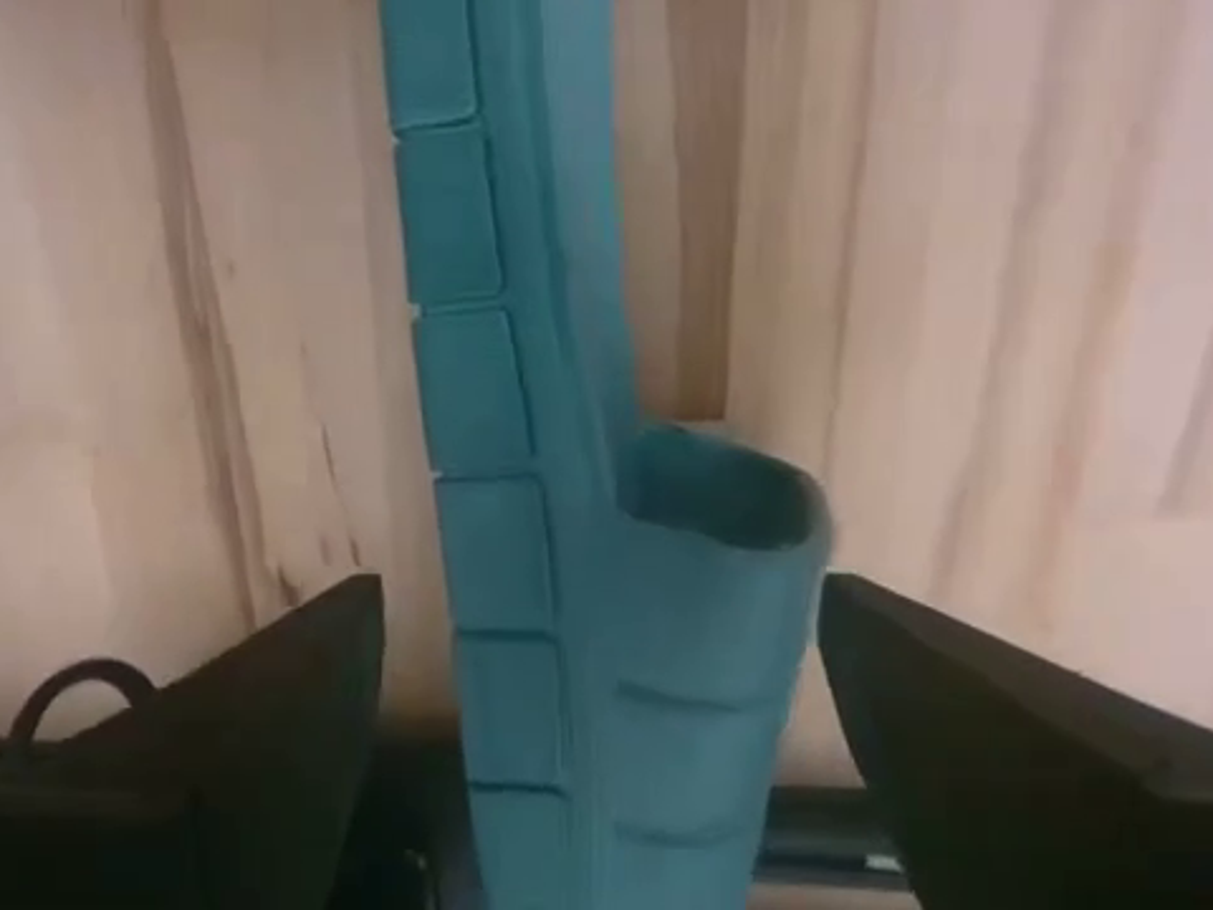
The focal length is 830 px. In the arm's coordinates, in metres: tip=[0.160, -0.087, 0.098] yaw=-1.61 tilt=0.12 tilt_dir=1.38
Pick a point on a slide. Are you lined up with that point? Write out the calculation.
Slide: pixel (569, 506)
Going straight down, the gripper lands at: (621, 528)
Gap right in the image ~ -0.008 m
Gap up in the image ~ 0.004 m
Image right, in the arm's axes = (cos(yaw), sin(yaw)) = (cos(-1.61), sin(-1.61)) = (-0.039, -0.999)
Image up, in the arm's axes = (-sin(yaw), cos(yaw)) = (0.999, -0.039)
Move = gap right * image right + gap up * image up = -0.008 * (-0.039, -0.999) + 0.004 * (0.999, -0.039) = (0.004, 0.008) m
New position = tip + move = (0.160, -0.087) + (0.004, 0.008) = (0.164, -0.079) m
Length of the move = sqrt(0.004**2 + 0.008**2) = 0.009 m
Lined up (within 0.02 m)? 0.009 < 0.02, so yes
